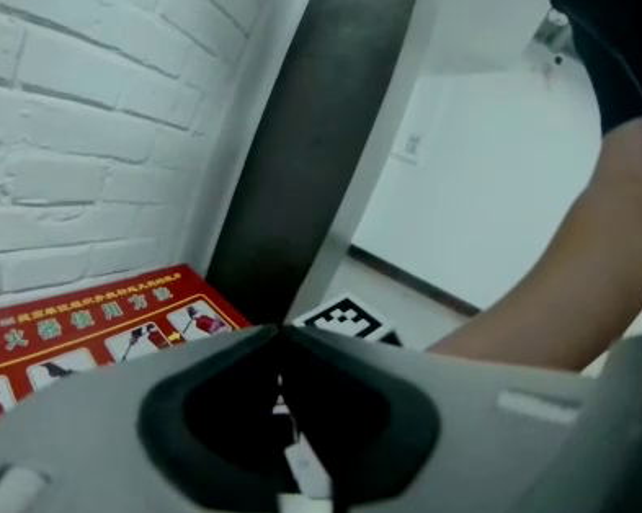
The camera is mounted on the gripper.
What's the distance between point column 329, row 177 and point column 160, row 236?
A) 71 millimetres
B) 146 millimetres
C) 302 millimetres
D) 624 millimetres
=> C
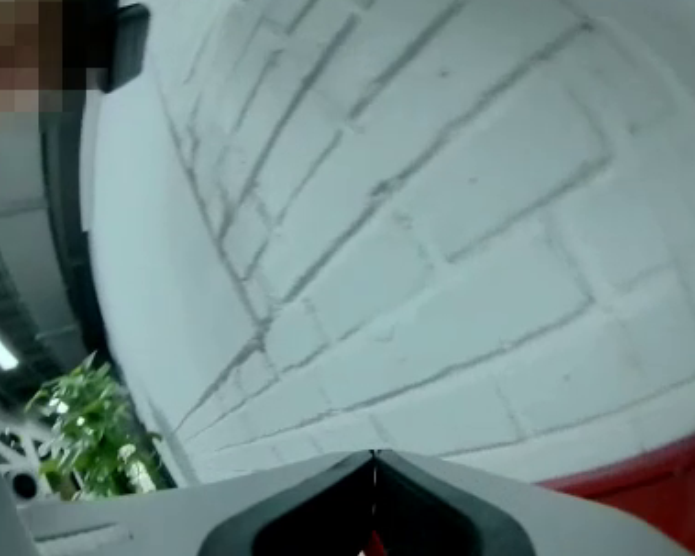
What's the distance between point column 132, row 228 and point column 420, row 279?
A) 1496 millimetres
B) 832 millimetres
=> B
